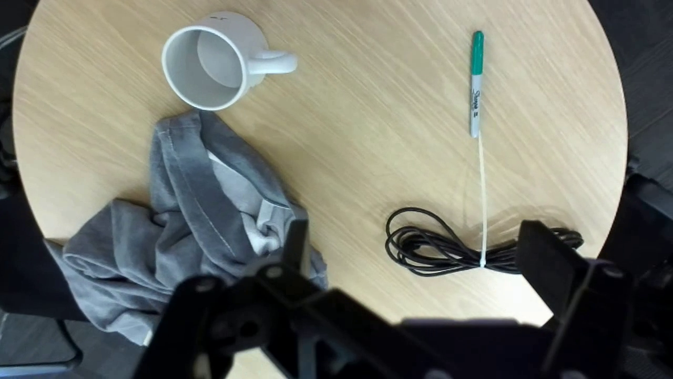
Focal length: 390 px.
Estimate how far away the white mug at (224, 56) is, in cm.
46.7
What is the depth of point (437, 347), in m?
0.088
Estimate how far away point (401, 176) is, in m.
0.567
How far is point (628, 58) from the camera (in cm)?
125.0
